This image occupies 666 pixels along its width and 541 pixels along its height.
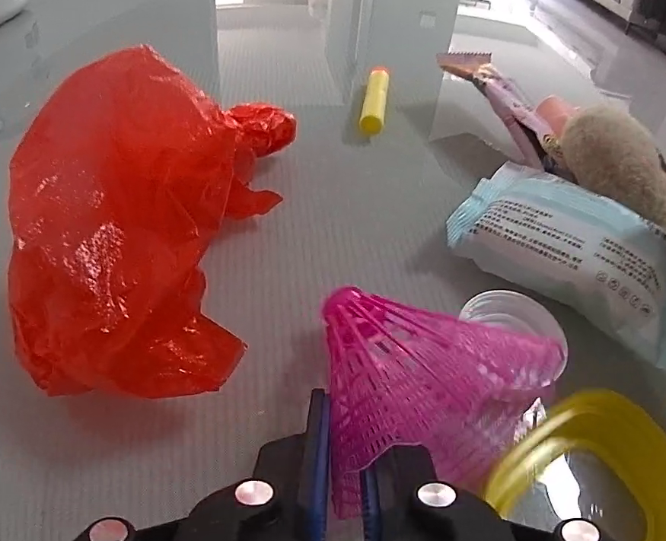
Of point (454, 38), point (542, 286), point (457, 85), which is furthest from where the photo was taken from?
point (454, 38)

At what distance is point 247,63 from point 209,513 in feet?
0.998

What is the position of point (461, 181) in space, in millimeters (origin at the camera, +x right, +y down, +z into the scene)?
(64, -45, 226)

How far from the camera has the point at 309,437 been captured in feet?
0.318

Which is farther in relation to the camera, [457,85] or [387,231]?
[457,85]

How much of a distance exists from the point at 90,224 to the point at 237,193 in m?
0.089

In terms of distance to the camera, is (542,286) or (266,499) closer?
(266,499)

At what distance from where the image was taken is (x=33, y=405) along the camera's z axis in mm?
134

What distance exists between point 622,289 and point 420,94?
195mm

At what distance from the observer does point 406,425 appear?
112mm

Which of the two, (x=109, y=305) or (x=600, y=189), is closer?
(x=109, y=305)

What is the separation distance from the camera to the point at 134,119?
10.3cm

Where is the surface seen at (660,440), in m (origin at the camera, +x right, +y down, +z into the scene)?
(0.116, 0.059, 0.128)

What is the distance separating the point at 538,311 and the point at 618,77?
3138 millimetres

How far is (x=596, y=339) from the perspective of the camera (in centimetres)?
16.6

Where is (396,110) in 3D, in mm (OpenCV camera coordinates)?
(38, -96, 268)

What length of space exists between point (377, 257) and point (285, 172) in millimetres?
67

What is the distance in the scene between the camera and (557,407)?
142 millimetres

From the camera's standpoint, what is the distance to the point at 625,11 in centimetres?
321.8

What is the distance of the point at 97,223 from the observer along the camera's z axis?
0.326 ft

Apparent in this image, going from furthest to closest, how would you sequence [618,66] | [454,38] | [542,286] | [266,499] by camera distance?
[618,66]
[454,38]
[542,286]
[266,499]

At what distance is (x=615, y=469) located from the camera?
0.129 meters

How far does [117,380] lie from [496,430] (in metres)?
0.104
